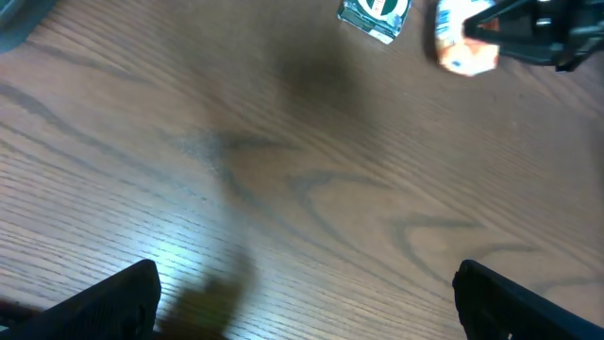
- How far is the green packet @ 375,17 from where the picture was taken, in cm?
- 29.1 cm
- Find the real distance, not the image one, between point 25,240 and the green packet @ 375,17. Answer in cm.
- 34.8 cm
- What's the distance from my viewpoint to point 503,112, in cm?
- 35.4 cm
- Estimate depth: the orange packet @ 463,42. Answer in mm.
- 284 mm
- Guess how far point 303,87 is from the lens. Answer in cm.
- 29.3 cm
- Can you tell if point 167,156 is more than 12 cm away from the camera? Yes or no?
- yes
